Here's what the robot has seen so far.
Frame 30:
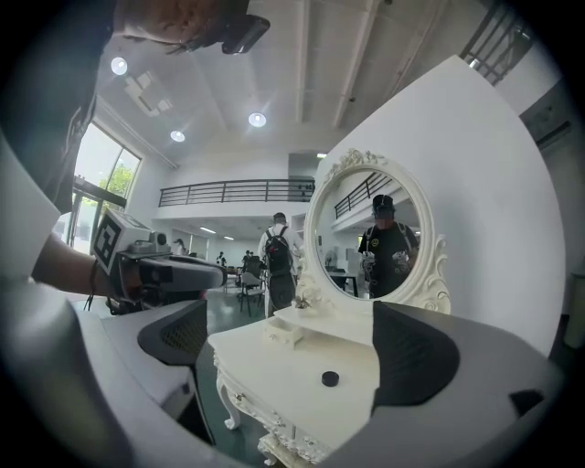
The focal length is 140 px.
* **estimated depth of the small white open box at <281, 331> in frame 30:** 0.5 metres.
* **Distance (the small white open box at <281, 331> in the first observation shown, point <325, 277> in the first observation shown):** 0.3 metres.
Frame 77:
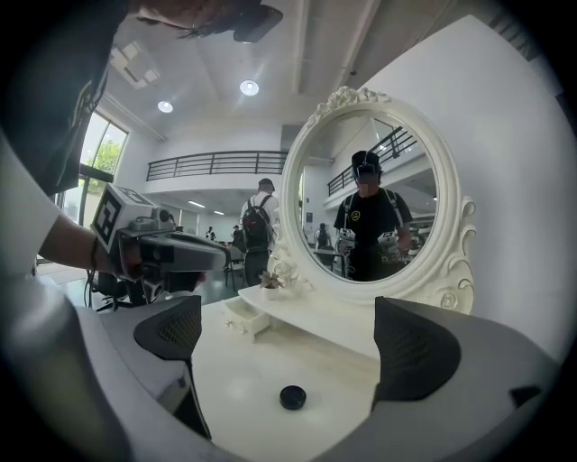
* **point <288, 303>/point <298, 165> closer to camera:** Point <288, 303>.
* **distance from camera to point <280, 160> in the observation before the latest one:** 4.2 metres.
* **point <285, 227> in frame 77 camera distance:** 0.5 metres.
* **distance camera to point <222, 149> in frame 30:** 4.0 metres.
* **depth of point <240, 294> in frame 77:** 0.5 metres.
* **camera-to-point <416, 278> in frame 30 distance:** 0.4 metres.
